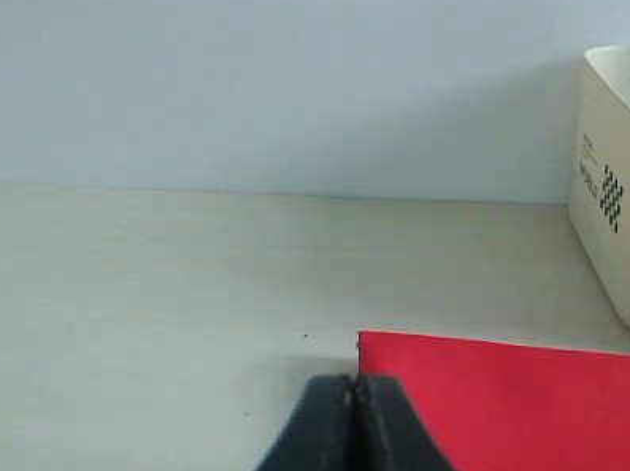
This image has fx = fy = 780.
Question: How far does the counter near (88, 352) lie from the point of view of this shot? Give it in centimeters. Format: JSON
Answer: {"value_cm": 49.2}

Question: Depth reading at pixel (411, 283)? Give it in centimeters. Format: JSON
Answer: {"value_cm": 56.3}

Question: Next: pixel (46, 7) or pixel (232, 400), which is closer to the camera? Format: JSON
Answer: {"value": "pixel (232, 400)"}

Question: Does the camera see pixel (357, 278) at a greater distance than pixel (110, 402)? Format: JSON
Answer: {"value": true}

